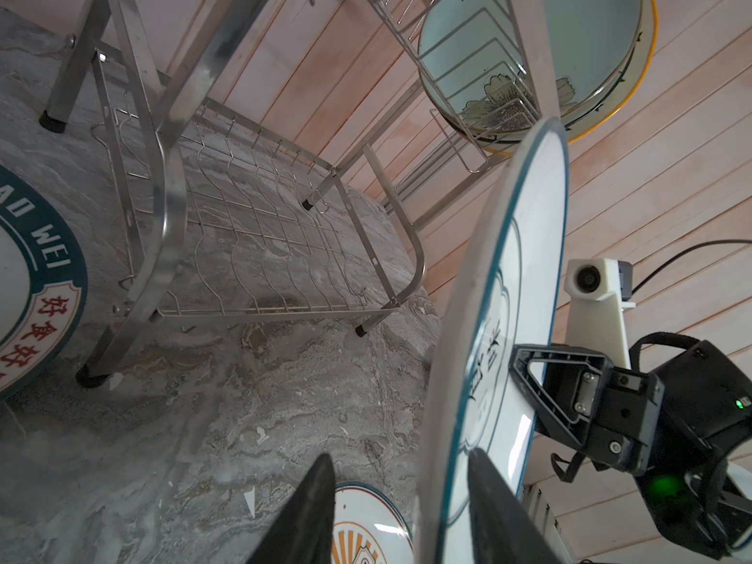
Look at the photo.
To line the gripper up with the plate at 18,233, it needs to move 10.3 inches left.
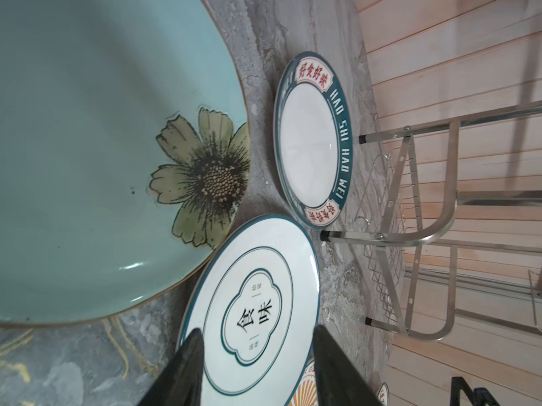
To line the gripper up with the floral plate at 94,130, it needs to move 3.7 inches left.
